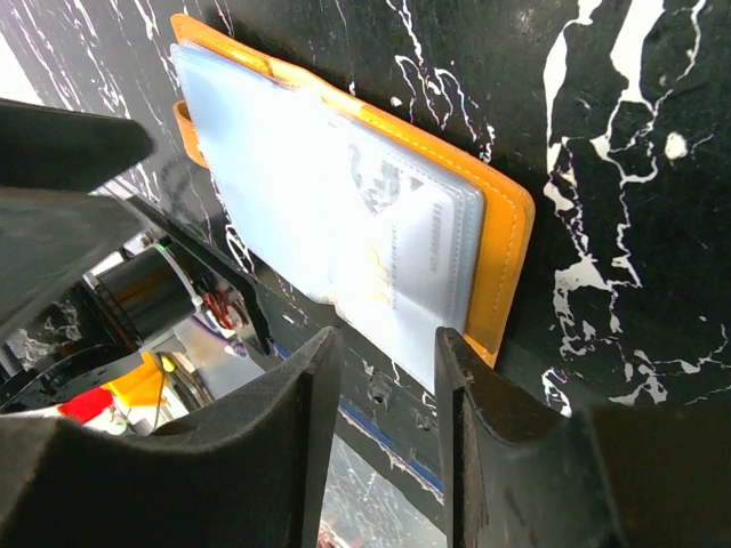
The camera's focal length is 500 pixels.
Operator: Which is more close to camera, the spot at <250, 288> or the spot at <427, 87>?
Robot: The spot at <427, 87>
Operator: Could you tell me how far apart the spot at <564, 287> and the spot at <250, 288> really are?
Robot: 256 mm
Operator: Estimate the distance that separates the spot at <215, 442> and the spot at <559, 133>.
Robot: 86 mm
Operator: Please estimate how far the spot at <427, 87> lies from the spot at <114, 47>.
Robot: 229 mm
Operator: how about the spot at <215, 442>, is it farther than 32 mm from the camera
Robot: Yes
